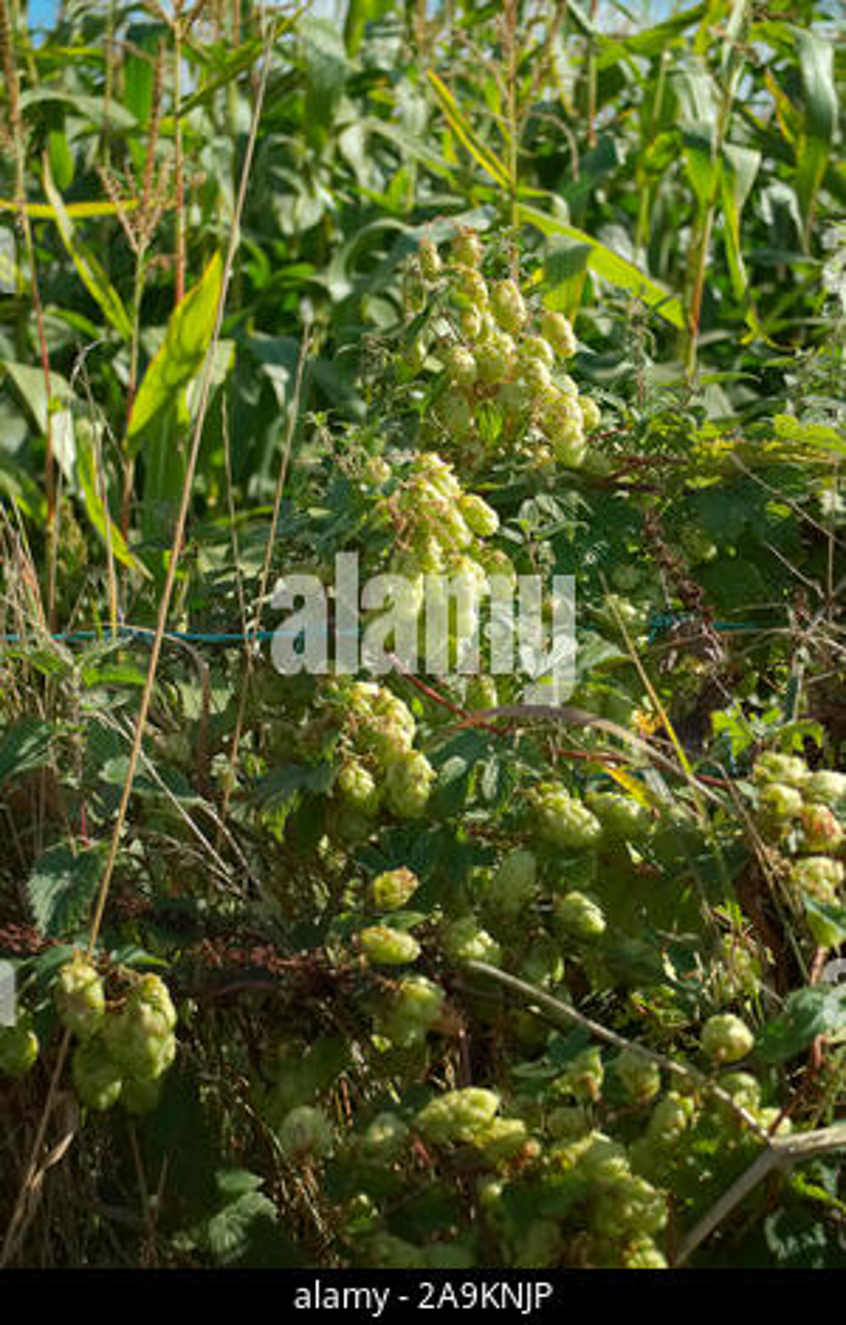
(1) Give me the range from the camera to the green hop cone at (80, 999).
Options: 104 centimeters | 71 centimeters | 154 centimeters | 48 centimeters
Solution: 104 centimeters
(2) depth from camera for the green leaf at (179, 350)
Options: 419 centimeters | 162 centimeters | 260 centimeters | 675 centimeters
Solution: 162 centimeters
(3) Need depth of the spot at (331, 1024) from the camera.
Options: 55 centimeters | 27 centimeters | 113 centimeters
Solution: 113 centimeters
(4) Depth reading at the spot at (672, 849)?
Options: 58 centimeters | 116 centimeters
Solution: 116 centimeters
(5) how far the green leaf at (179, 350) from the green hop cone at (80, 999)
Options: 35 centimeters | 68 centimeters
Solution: 68 centimeters
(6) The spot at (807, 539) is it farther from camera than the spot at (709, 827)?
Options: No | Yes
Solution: Yes
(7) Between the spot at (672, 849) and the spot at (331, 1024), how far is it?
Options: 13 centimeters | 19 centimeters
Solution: 19 centimeters
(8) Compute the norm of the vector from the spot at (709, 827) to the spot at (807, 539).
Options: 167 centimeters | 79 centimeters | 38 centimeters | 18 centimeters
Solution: 38 centimeters
